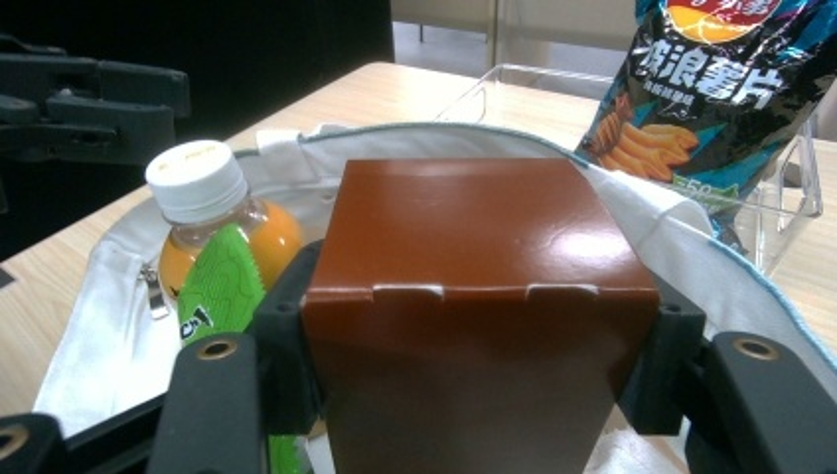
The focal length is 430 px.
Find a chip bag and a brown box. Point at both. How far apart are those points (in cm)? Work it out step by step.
Chip bag: pixel (725, 78), depth ≈ 26.7 cm
Brown box: pixel (484, 301), depth ≈ 6.8 cm
Gap in the image plane ≈ 21.3 cm
Depth gap = 26.7 - 6.8 = 19.9 cm
Total distance = √(gap in the image plane² + depth gap²) = √(21.3² + 19.9²) = 29.1 cm
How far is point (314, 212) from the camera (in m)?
0.26
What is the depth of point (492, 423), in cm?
8.5
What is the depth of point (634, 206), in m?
0.15
